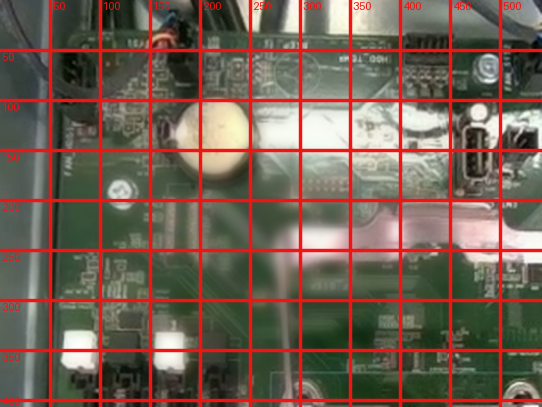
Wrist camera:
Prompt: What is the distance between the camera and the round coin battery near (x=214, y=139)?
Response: 7.3 in

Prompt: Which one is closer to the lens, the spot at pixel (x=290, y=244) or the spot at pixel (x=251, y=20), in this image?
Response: the spot at pixel (x=290, y=244)

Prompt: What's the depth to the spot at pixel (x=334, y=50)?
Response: 7.6 in

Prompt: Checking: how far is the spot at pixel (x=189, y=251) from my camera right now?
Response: 7.3 in

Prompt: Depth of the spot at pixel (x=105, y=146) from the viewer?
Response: 7.6 in

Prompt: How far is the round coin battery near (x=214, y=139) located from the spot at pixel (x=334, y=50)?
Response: 1.6 in

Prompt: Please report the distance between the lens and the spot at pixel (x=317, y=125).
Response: 7.4 in

